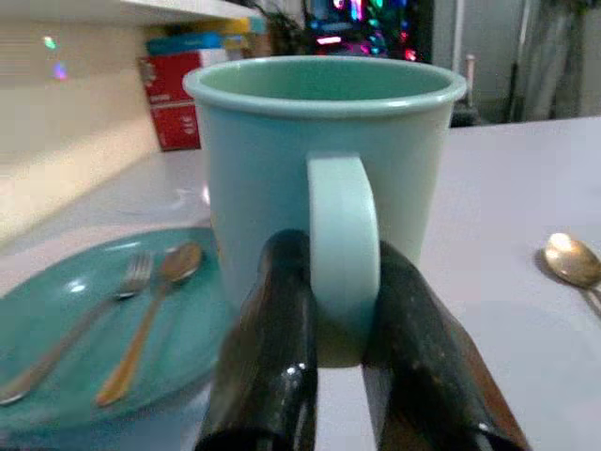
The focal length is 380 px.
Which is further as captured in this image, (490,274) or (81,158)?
(81,158)

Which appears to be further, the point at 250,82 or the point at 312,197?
the point at 250,82

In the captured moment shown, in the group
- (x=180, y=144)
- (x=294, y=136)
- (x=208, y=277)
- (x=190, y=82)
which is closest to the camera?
(x=294, y=136)

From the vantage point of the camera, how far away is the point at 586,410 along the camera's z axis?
0.203 metres

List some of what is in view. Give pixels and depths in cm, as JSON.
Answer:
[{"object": "gold spoon", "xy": [573, 264], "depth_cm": 30.8}, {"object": "teal mug", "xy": [319, 141], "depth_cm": 8.7}]

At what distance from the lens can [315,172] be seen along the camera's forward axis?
8.1cm

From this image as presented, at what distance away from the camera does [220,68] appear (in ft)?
0.439

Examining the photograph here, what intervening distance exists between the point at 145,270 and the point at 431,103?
311 mm

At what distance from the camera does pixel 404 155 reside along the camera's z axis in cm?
9.5

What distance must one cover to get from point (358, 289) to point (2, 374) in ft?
0.919

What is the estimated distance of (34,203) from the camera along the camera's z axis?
536 mm

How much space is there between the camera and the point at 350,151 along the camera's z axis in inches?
3.47

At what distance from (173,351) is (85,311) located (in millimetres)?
102

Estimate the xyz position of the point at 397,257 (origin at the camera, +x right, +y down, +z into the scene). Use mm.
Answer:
(20, 8, 77)

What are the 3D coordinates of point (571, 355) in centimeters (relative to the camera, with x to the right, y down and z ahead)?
(16.8, 8.4, 23.5)

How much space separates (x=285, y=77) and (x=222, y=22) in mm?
853

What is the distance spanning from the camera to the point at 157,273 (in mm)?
338

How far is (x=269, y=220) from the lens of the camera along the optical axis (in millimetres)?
105
